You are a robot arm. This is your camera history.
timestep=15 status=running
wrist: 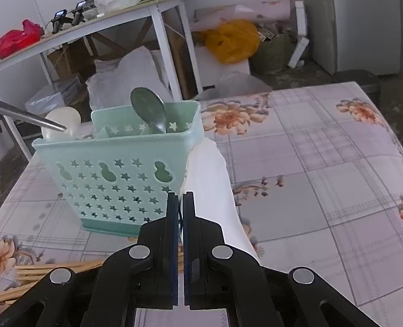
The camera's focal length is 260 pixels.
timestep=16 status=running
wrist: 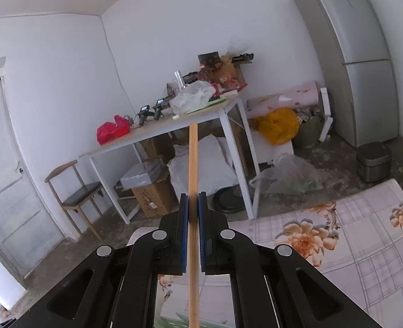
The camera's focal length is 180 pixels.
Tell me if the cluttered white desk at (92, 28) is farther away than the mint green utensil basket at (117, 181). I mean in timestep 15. yep
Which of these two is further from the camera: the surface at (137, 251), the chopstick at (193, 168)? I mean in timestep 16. the chopstick at (193, 168)
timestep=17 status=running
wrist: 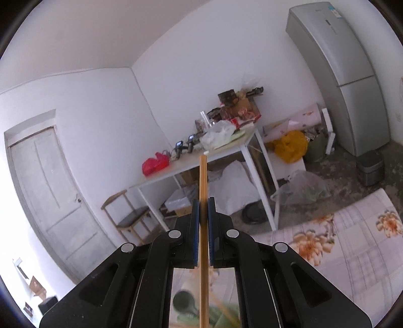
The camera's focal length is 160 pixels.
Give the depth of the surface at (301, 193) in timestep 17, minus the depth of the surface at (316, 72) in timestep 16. -39.5 centimetres
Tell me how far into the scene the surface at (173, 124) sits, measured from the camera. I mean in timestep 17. 244.8 centimetres
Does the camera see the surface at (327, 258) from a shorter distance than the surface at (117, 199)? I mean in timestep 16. yep
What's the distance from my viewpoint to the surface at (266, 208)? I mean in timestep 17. 90.0 centimetres
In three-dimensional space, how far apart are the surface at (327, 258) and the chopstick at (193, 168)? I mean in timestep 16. 30.6 centimetres
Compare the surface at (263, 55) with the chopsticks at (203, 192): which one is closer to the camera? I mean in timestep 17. the chopsticks at (203, 192)
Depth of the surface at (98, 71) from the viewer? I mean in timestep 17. 172.5 centimetres
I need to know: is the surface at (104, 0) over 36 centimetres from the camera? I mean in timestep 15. yep
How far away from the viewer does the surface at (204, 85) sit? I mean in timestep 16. 82.6 centimetres
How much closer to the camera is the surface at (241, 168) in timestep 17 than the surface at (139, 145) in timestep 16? 38.2 centimetres
